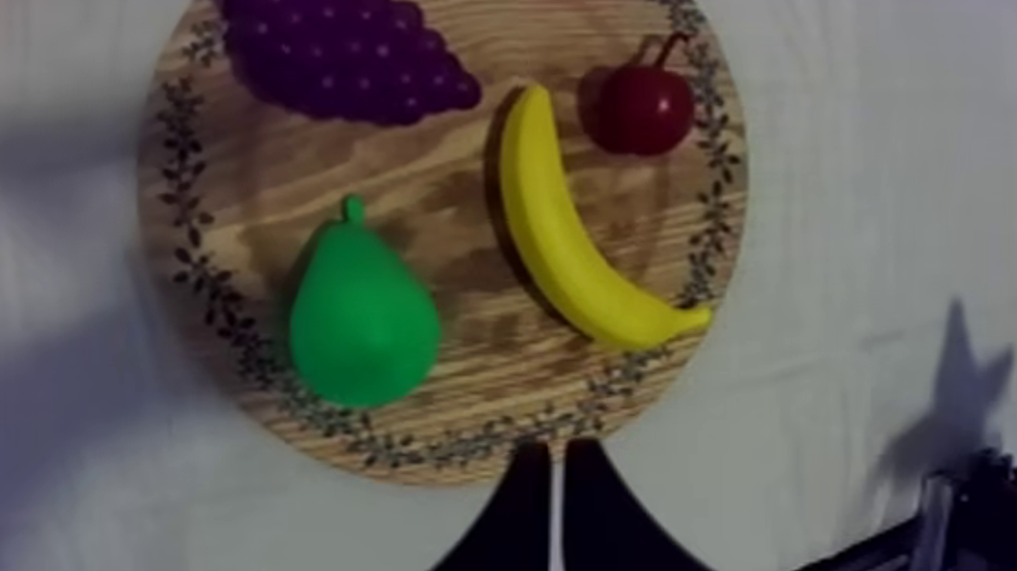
### Looking through the camera, which side of the pear does the banana not sit on, left or right?
Left

### To tow the banana over to the pear, which way should the robot drag it, right or left?
Left

